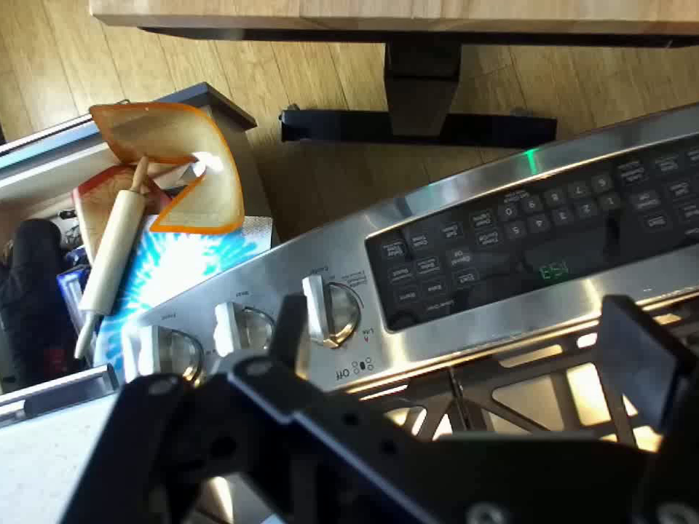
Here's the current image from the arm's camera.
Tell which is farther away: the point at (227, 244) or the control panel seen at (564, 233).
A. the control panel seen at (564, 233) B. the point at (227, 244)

B

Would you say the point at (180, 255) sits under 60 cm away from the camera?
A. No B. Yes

A

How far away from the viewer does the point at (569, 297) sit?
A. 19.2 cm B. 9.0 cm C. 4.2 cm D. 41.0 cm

D

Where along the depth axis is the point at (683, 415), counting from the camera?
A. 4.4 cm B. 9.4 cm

B

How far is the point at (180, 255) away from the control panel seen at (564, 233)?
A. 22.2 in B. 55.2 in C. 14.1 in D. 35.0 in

D

